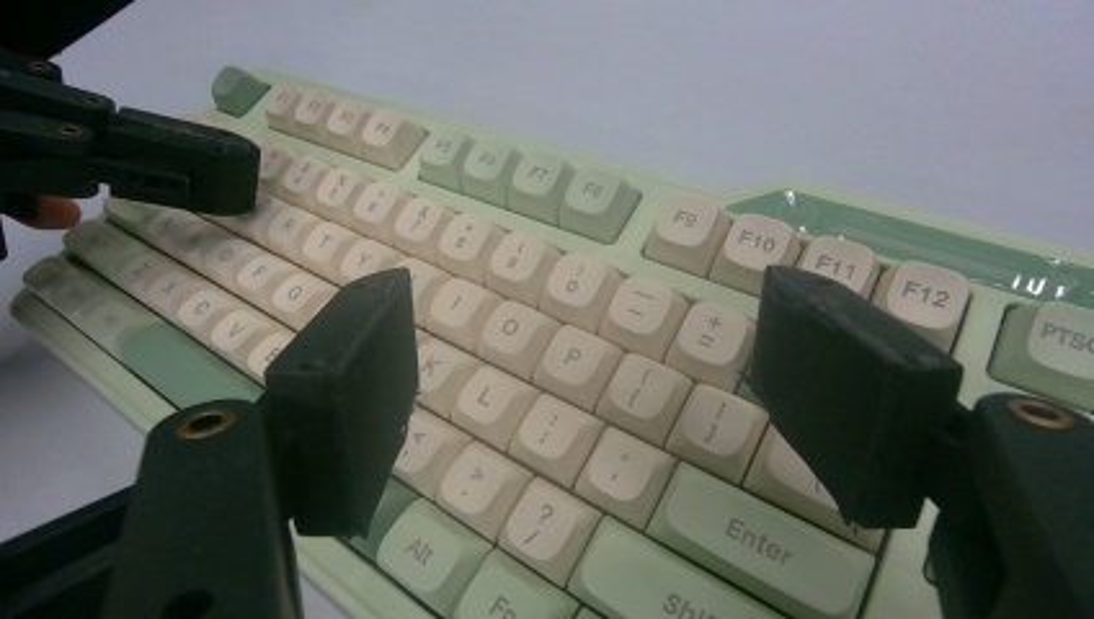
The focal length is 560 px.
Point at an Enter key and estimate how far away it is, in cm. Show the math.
Pixel: (759, 540)
Opposite edges: (743, 585), (780, 511)
Span in the image = sqrt((780 - 743)^2 + (585 - 511)^2) = 83 px
Real span ≈ 1.6 cm
Depth = focal length * real span / span in the image = 560 * 1.6 / 83 = 10.8 cm
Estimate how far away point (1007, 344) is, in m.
0.116
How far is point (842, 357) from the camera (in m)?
0.076
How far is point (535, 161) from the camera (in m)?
0.168
